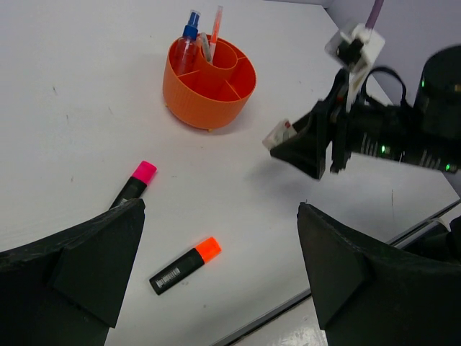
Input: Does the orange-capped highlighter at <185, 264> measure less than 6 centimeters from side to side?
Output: Yep
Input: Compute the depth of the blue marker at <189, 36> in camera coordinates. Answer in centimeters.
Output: Somewhere near 44.7 centimeters.
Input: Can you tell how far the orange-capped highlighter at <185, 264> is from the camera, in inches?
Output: 14.9 inches, roughly.
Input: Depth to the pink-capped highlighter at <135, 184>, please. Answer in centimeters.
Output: It's 40.2 centimeters away.
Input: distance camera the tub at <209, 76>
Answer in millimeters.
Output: It's roughly 432 millimeters from the lens.
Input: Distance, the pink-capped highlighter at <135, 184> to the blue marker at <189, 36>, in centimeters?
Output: Close to 24.8 centimeters.
